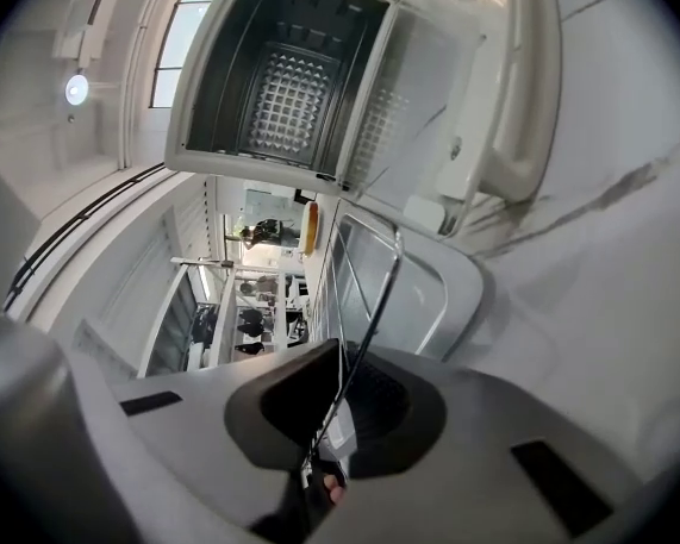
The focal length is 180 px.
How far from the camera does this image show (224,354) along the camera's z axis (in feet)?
3.686

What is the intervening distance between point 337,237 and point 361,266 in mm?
102

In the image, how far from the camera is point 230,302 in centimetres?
134.0

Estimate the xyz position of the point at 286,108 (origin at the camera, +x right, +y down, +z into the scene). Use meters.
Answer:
(-0.135, -0.398, 0.334)

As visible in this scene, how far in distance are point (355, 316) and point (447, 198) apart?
7.31 inches

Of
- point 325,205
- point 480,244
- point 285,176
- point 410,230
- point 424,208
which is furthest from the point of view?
point 325,205

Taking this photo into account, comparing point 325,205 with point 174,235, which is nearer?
point 325,205

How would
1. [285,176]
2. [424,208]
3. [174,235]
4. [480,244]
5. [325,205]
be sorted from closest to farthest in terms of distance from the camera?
[424,208], [480,244], [285,176], [325,205], [174,235]

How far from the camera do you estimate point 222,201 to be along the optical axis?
368.3cm

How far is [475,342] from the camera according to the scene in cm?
8.9

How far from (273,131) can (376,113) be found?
306 mm

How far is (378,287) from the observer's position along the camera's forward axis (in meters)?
0.186

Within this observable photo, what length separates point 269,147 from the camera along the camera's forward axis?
1.243 feet

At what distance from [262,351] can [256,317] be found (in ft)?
1.257

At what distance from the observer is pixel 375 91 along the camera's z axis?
0.581 ft

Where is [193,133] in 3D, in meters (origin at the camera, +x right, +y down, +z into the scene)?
(-0.195, -0.177, 0.159)

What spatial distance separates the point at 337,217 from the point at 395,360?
0.911 ft

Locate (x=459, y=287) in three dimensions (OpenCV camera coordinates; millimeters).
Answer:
(76, 11, 104)

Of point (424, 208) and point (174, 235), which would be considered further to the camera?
point (174, 235)

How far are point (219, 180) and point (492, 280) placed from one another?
476.3 cm

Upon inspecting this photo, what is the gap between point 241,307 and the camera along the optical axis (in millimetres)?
1824

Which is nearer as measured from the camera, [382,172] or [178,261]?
[382,172]

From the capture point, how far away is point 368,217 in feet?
0.692
